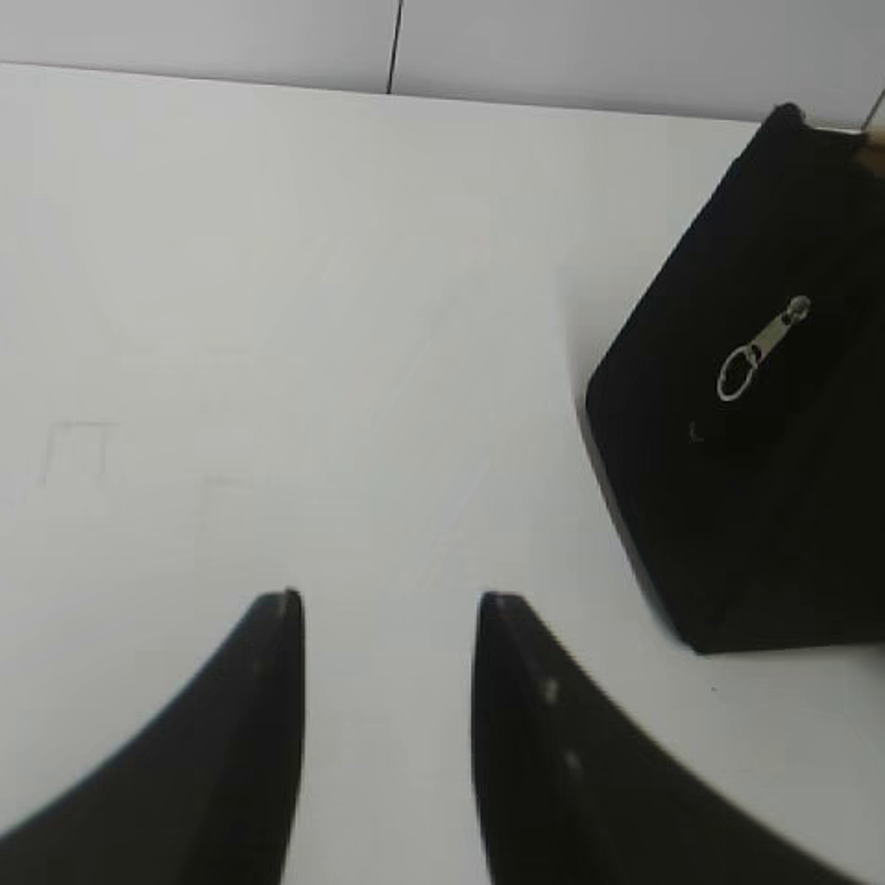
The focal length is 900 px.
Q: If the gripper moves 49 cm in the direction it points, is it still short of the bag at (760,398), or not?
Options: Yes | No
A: No
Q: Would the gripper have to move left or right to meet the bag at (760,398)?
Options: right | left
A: right
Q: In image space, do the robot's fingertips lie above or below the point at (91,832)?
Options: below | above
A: above
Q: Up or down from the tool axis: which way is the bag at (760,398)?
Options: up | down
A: down
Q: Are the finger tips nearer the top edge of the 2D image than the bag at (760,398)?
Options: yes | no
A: no
